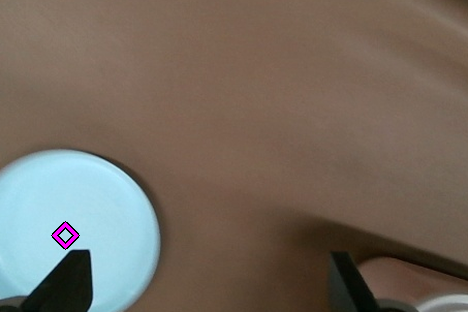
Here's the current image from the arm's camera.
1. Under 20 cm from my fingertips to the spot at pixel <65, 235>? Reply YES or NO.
NO
